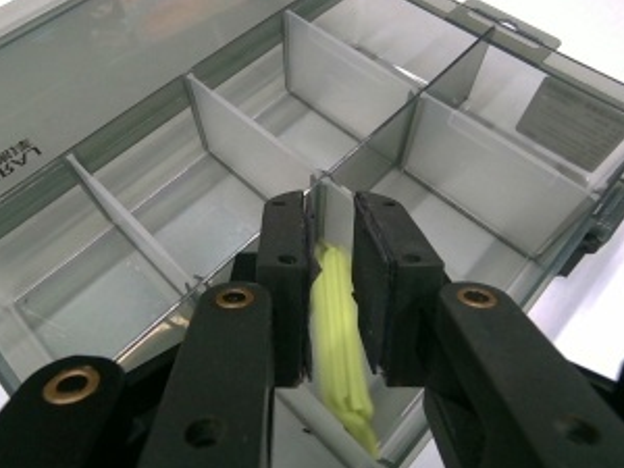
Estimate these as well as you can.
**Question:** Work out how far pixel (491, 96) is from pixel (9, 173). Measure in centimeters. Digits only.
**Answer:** 19.3

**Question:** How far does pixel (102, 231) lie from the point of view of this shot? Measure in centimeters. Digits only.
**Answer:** 16.6

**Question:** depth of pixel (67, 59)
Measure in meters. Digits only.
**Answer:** 0.212

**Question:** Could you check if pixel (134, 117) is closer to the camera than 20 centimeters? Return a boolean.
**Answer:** true

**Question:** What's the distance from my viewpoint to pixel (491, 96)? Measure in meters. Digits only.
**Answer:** 0.189

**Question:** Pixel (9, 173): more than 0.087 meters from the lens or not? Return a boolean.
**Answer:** true

